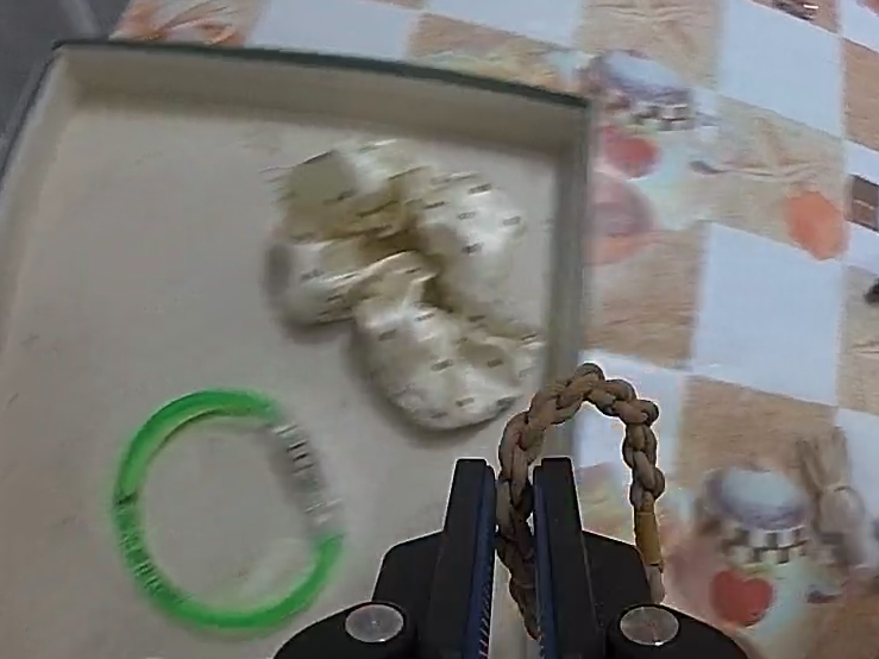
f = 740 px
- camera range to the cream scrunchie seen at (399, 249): 23 centimetres.
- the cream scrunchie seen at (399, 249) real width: 7 centimetres.
